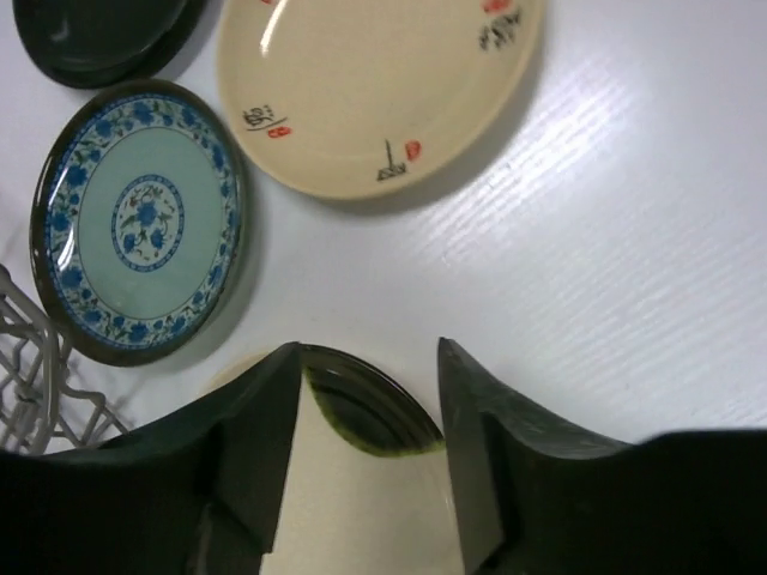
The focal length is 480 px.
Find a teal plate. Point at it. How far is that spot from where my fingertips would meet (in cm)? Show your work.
Where the fingertips would meet: pixel (369, 352), depth ~ 14.9 cm
Teal plate: pixel (137, 212), depth ~ 27.0 cm
Forward = object depth - fingertip depth = 27.0 - 14.9 = 12.1 cm
Right of the fingertips ~ -13.8 cm
Down from the fingertips ~ -6.4 cm
Straight-line distance = sqrt(forward**2 + right**2 + down**2) = sqrt(12.1**2 + (-13.8)**2 + (-6.4)**2) = 19.4 cm
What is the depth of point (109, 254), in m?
0.276
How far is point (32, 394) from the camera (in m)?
0.300
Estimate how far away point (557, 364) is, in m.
0.189
